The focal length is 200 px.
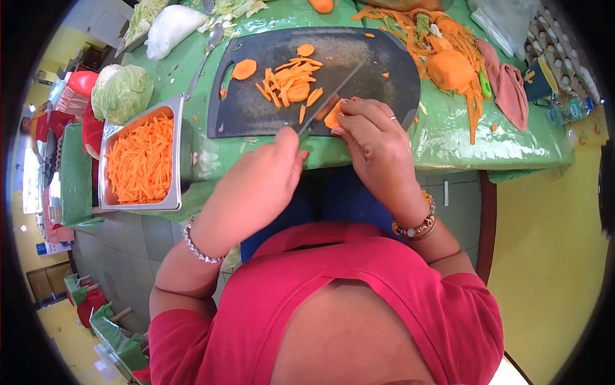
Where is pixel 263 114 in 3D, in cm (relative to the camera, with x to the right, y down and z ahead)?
(-7.1, -10.5, 25.4)

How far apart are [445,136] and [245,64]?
32.4 cm

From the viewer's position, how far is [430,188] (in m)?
0.931

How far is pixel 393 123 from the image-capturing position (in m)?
0.184

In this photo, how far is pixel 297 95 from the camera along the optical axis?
0.798ft

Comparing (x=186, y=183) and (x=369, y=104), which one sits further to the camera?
(x=186, y=183)

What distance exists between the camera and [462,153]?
0.767 ft

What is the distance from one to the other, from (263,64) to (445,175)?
100.8 centimetres

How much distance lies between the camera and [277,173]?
178 millimetres

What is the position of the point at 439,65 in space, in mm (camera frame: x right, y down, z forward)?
(173, -174, 191)

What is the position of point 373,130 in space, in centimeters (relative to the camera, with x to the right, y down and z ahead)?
(5.8, -6.0, 18.4)

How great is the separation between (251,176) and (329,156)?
0.121 metres

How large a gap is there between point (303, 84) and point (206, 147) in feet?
0.590

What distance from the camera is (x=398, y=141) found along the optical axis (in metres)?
0.178

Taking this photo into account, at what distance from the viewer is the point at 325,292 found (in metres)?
0.176

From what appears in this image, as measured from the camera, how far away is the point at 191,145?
0.272 metres

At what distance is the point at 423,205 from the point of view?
0.233 m

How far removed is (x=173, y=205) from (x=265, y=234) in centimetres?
19.2

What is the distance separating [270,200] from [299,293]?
8.9cm
